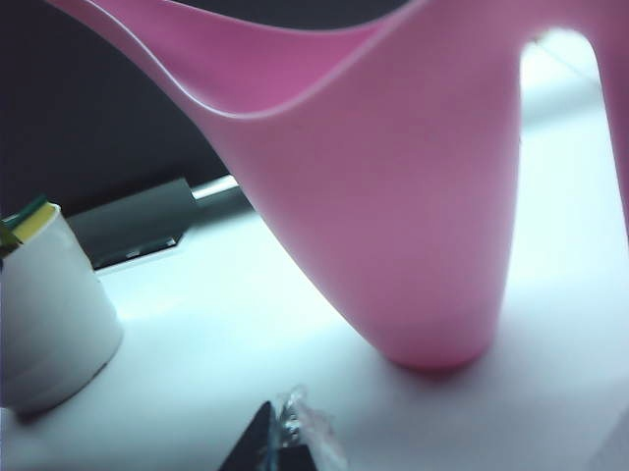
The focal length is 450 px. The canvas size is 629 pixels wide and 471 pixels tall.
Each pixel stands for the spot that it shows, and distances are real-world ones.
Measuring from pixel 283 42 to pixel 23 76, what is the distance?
1.748 ft

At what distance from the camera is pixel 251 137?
175mm

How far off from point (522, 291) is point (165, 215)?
0.512 meters

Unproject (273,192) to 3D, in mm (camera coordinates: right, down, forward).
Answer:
(-20, -18, 192)

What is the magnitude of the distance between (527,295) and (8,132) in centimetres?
72.0

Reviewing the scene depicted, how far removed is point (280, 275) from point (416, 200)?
0.262 meters

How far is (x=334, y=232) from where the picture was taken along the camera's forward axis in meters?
0.196

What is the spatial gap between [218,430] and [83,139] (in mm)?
514

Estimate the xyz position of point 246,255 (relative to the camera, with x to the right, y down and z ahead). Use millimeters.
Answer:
(-81, 24, 486)

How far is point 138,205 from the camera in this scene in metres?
0.655

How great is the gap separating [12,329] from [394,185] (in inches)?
12.65

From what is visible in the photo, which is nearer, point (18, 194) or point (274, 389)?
point (274, 389)

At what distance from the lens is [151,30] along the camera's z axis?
0.683 ft

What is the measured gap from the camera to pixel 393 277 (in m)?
0.209

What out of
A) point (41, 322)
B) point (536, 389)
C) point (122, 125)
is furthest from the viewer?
point (122, 125)

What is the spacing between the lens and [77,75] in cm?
58.6

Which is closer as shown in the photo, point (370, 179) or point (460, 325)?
point (370, 179)

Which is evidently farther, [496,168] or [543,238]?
[543,238]

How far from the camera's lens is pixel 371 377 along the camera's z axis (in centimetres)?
28.3

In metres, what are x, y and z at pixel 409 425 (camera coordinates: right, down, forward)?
(0.049, 0.105, 0.245)

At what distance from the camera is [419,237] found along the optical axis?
19.2 centimetres

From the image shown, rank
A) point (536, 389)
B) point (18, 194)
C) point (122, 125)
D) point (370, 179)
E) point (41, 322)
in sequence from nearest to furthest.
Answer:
point (370, 179) < point (536, 389) < point (41, 322) < point (122, 125) < point (18, 194)

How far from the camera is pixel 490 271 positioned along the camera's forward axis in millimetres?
218
